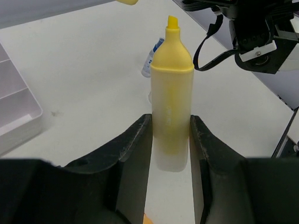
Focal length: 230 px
check: width of the yellow marker at <170, 95> < 2 inches? Write 1 for yes and 0 for no.
1
What's the distance to the yellow marker at <170, 95> from the camera position (inches)? Tell me briefly.
From the viewpoint of this photo, the yellow marker at <170, 95> is 4.9 inches away.
